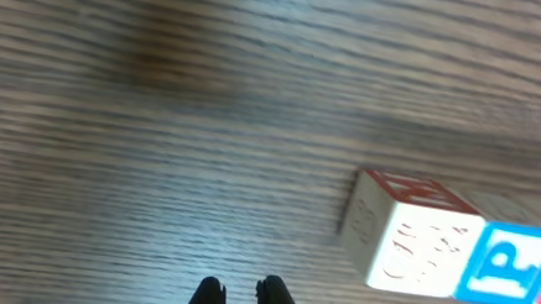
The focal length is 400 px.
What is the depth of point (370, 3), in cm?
12.8
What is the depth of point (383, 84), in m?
0.137
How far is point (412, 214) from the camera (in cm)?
11.9
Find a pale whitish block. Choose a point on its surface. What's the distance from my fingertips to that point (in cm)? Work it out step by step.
Where the fingertips would meet: pixel (231, 298), depth ≈ 9.5 cm
Pale whitish block: pixel (409, 240), depth ≈ 12.2 cm
Forward = object depth − fingertip depth = 12.2 − 9.5 = 2.7 cm
Right of the fingertips ≈ 5.4 cm
Down from the fingertips ≈ -0.8 cm
Straight-line distance = √(forward² + right² + down²) = √(2.7² + 5.4² + (-0.8)²) = 6.1 cm
